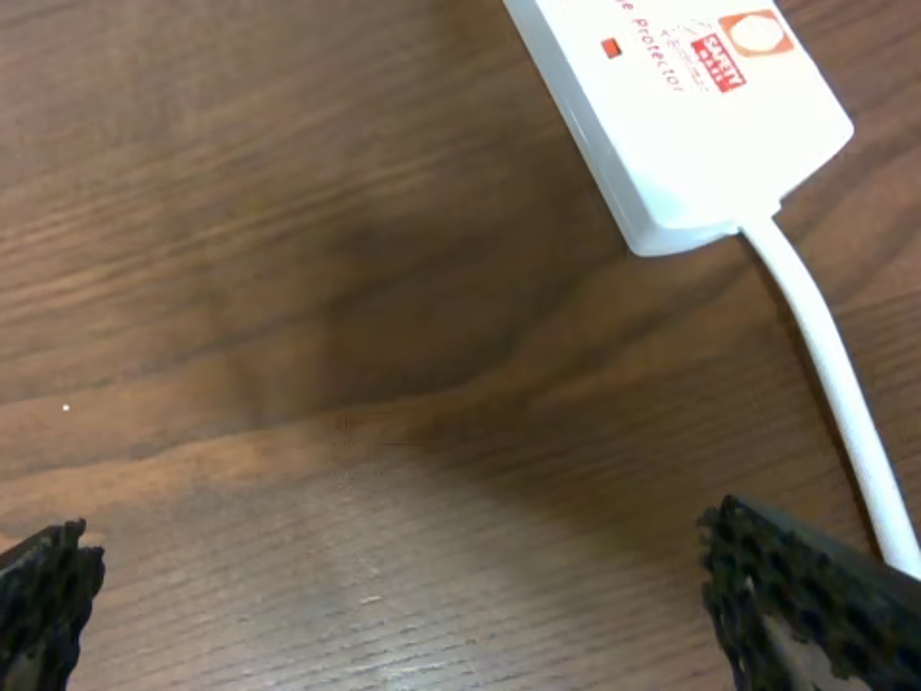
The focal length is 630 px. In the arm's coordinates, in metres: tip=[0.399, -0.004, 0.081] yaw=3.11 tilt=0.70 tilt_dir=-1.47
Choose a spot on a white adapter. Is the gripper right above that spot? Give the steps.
White adapter: pixel (701, 112)
Going straight down, the gripper lands at: (412, 543)
Error right in the picture ≈ 0.082 m
Error up in the picture ≈ 0.116 m
Picture right, in the arm's axes = (cos(yaw), sin(yaw)) = (cos(3.11), sin(3.11)) = (-1.000, 0.032)
Picture up, in the arm's axes = (-sin(yaw), cos(yaw)) = (-0.032, -1.000)
Move = error right * picture right + error up * picture up = 0.082 * (-1.000, 0.032) + 0.116 * (-0.032, -1.000) = (-0.086, -0.113) m
Target = tip + move = (0.399, -0.004) + (-0.086, -0.113) = (0.313, -0.117) m
Distance to move = sqrt((-0.086)^2 + (-0.113)^2) = 0.142 m
Lined up (within 0.02 m)? 0.142 >= 0.02, so no
